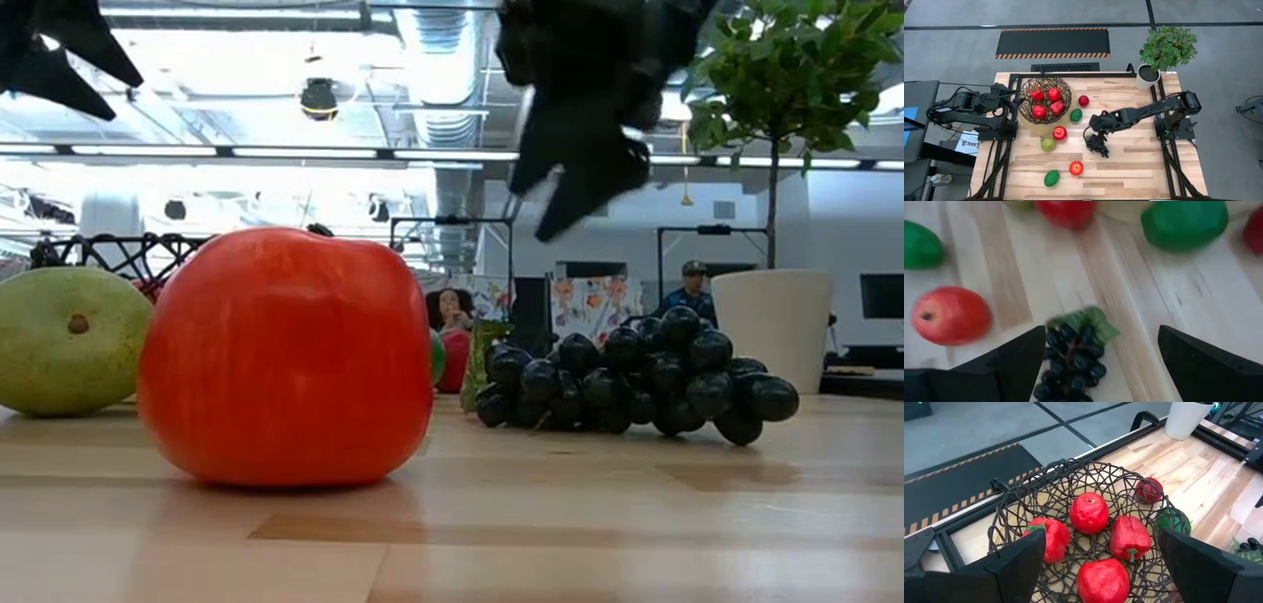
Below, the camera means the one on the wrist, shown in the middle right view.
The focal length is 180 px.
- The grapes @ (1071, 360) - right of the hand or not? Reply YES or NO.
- NO
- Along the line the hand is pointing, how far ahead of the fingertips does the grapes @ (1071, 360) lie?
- 60 millimetres
